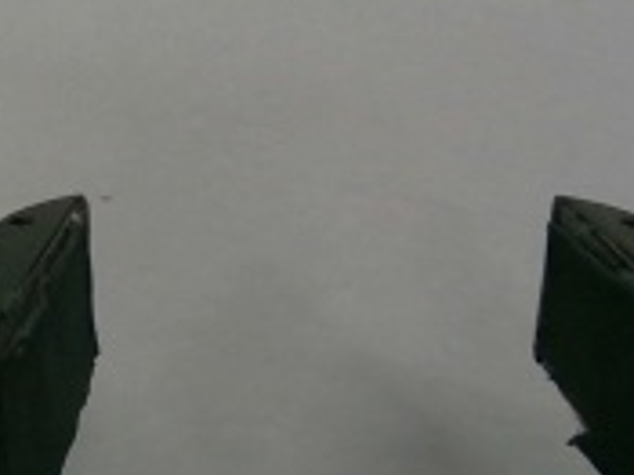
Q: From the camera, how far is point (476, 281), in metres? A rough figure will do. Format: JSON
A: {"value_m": 0.14}
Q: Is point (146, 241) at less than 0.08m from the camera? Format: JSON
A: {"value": false}
